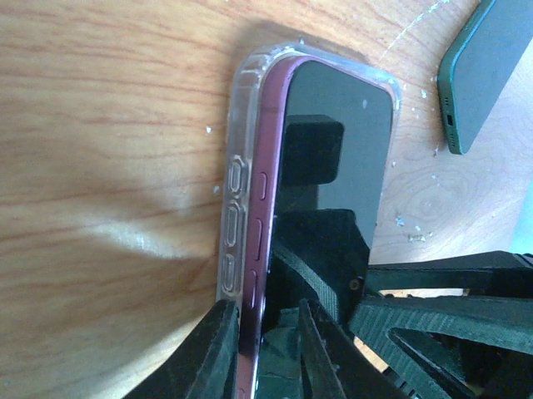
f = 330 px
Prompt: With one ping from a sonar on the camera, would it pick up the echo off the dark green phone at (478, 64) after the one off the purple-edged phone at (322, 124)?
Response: Yes.

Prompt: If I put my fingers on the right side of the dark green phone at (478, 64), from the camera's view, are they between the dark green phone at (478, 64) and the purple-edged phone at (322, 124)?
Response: No.

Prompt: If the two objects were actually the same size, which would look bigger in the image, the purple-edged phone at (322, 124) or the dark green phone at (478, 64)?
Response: The purple-edged phone.

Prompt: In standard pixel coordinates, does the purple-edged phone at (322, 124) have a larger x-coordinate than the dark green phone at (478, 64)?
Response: No.

